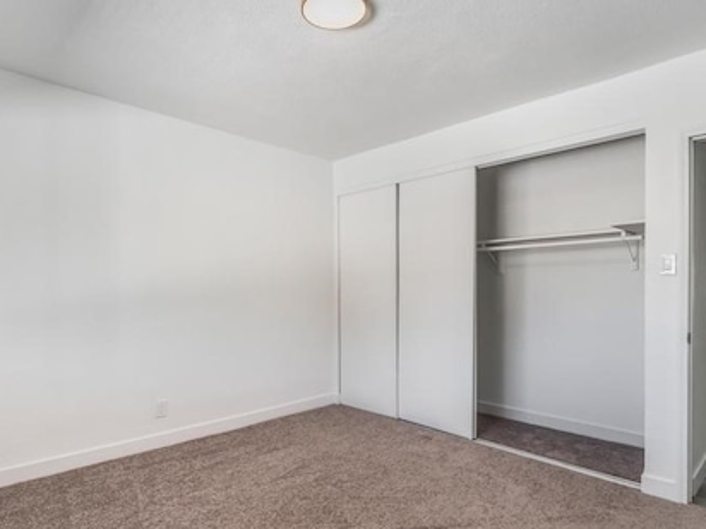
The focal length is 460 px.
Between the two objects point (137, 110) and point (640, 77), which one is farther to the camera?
point (137, 110)

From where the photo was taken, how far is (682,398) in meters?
2.49

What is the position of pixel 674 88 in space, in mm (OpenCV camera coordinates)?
(1816, -985, 2641)

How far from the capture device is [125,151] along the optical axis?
3.42 meters

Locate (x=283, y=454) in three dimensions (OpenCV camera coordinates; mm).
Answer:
(-502, 1388, 3258)

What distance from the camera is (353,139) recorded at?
4167 mm

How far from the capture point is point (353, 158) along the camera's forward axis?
15.3 feet

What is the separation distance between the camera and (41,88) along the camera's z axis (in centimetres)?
307

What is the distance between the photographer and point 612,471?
292 cm

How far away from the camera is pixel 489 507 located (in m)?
2.44

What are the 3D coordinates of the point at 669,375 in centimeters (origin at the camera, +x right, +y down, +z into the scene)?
(180, 64, 254)

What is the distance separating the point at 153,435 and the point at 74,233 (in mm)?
1549

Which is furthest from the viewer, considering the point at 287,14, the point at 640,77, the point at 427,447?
the point at 427,447

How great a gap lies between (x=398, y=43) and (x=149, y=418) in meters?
3.04

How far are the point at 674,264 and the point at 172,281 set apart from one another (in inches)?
132

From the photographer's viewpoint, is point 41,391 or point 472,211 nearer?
point 41,391

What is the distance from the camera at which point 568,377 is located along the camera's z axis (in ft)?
12.7

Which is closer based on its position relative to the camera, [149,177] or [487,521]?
[487,521]

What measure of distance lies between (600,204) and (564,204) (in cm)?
28

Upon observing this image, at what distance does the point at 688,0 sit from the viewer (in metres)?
2.13

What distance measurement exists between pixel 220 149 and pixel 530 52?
249cm

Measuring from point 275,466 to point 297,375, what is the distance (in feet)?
4.45

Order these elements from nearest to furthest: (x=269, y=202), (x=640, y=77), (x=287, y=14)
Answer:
(x=287, y=14), (x=640, y=77), (x=269, y=202)
